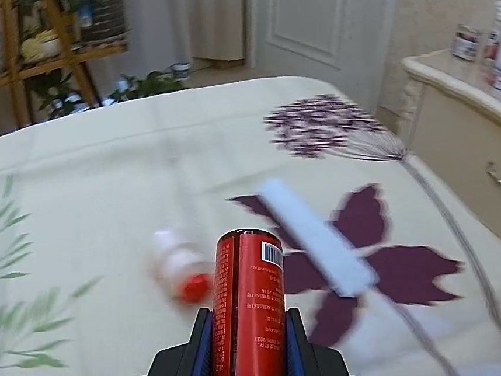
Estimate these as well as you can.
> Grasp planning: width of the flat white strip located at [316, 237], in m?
0.024
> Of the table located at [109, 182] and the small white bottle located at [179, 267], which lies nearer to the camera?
small white bottle
